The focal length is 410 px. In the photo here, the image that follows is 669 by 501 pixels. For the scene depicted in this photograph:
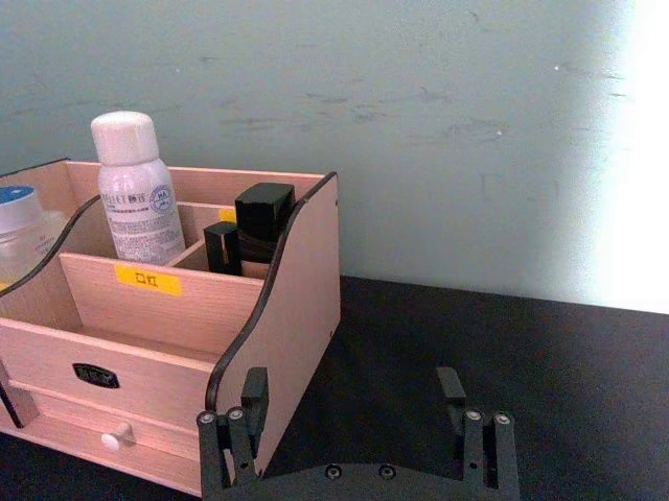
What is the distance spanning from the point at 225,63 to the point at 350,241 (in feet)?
0.721

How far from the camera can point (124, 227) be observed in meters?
0.260

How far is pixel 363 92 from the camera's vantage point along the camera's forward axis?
37.7cm

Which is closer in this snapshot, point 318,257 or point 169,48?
point 318,257

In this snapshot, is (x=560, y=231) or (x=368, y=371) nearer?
(x=368, y=371)

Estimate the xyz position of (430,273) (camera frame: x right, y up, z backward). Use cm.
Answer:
(10.5, -2.5, -44.1)

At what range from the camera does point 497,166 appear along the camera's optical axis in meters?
0.373

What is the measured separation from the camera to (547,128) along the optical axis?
348 mm

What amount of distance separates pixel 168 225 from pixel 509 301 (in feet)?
1.020

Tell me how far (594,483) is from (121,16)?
0.545 metres

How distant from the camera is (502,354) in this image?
327mm

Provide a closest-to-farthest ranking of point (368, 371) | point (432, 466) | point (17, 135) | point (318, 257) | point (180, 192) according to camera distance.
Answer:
1. point (432, 466)
2. point (318, 257)
3. point (368, 371)
4. point (180, 192)
5. point (17, 135)

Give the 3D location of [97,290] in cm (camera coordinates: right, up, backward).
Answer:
(-16.1, -2.7, -28.1)

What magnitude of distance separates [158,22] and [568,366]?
0.480 meters

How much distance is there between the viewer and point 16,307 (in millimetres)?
256

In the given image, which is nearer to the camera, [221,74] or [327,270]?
[327,270]

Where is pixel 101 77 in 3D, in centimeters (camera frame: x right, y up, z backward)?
(-25.2, 19.0, -44.6)

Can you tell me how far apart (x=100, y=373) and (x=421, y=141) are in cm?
31.3

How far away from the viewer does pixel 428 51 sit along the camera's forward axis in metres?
0.347

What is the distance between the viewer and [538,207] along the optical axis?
14.92 inches

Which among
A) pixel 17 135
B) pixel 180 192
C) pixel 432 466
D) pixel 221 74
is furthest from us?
pixel 17 135

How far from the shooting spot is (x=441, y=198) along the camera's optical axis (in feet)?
1.315

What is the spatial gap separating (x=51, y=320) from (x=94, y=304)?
0.028 meters
